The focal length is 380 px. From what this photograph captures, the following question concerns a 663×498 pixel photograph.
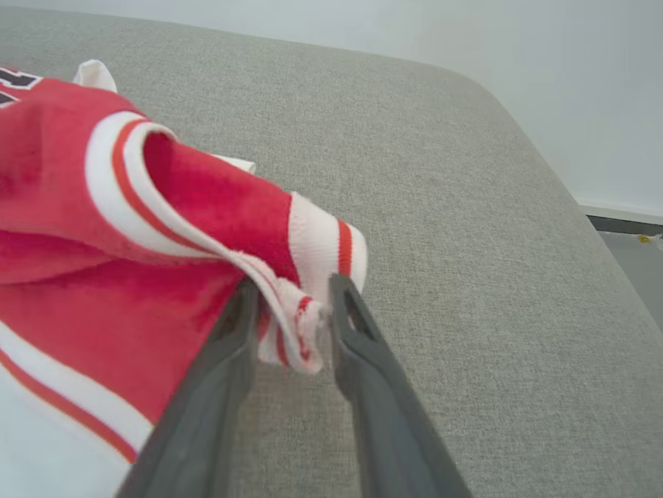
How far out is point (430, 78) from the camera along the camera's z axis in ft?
1.302

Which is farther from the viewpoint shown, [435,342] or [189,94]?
[189,94]

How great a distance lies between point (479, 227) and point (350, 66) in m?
0.215

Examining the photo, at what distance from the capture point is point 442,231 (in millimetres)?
223

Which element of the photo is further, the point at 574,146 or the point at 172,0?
the point at 574,146

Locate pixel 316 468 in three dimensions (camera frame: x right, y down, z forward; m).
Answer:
(-0.005, 0.077, 0.127)

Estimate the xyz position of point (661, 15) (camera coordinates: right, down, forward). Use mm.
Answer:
(461, -327, 552)

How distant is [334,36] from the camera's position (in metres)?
0.548

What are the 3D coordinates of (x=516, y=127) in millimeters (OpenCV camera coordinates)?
(176, -116, 379)

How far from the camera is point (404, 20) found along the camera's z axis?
1.775ft

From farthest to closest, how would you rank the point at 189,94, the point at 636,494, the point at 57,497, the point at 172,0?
the point at 172,0 > the point at 189,94 > the point at 636,494 > the point at 57,497

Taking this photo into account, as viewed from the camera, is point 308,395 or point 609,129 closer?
point 308,395

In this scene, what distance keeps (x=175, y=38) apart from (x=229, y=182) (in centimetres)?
27.9

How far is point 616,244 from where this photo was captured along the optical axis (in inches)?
32.81

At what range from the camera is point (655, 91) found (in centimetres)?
62.9

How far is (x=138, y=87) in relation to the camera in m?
0.250

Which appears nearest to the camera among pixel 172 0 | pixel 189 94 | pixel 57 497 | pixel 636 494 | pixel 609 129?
pixel 57 497

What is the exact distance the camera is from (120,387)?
0.419 feet

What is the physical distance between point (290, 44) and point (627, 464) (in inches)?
15.57

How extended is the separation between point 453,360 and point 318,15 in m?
0.517

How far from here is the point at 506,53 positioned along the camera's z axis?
57.9 centimetres

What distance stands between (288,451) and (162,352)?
5.8 cm

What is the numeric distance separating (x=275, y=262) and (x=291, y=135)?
0.152 metres
